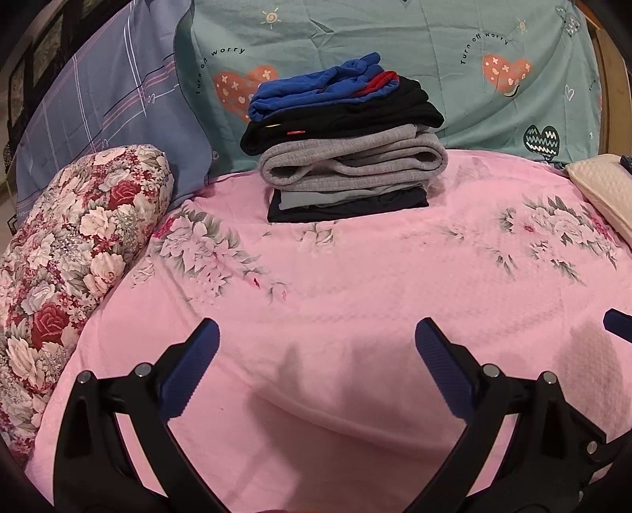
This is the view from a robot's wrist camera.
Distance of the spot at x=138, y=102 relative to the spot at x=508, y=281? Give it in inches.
approximately 32.2 inches
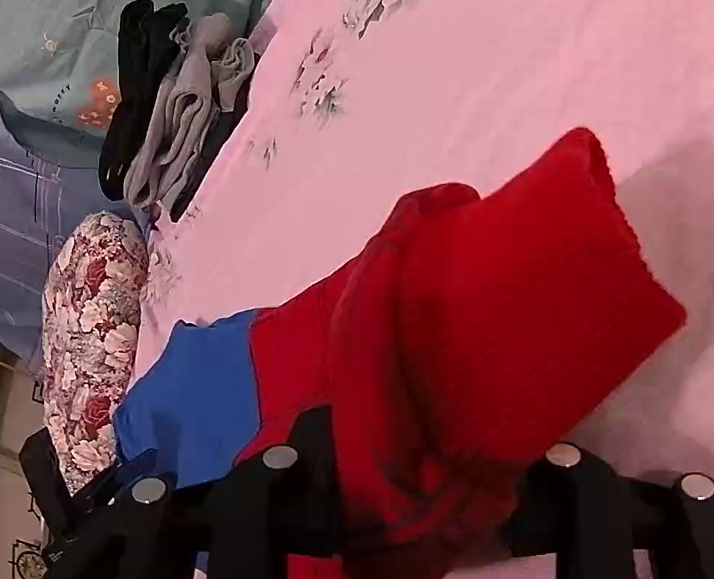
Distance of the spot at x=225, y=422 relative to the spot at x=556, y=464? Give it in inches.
approximately 9.4 inches
